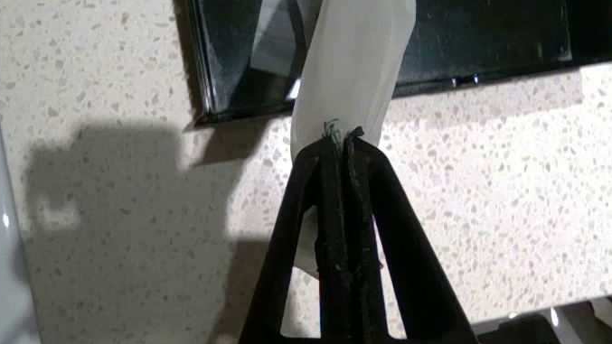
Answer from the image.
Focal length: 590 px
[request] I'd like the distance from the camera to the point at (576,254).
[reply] about 13.3 inches
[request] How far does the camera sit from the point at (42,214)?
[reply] about 11.9 inches
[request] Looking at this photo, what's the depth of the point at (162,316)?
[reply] about 12.3 inches
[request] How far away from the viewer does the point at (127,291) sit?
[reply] about 12.2 inches
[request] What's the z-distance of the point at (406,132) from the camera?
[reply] about 13.1 inches
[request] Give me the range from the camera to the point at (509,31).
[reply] about 12.7 inches
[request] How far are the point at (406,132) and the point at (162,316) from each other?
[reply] about 6.6 inches
